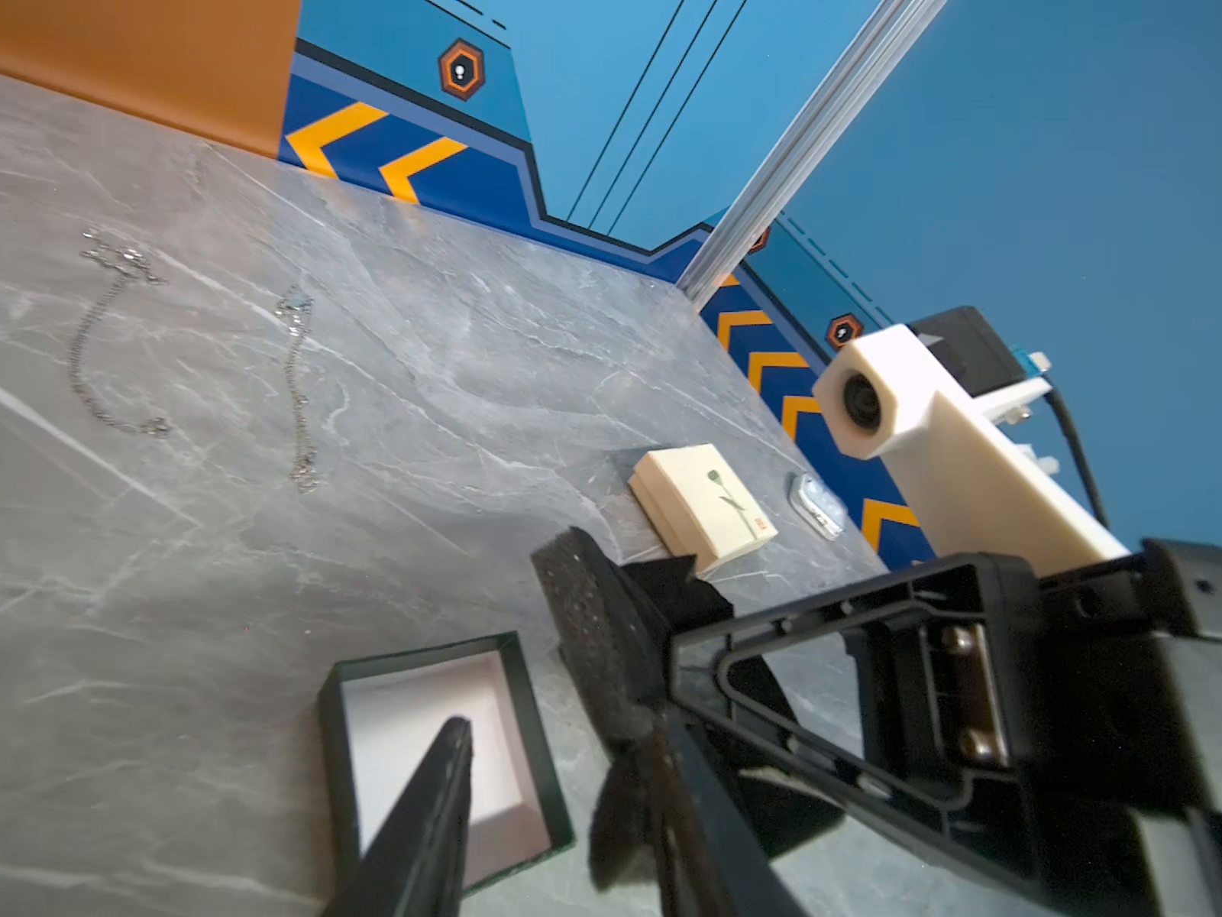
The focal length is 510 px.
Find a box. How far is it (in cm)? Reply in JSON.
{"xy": [709, 520], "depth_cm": 36.6}
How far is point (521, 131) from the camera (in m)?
0.544
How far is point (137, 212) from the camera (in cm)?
31.7
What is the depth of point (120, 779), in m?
0.169
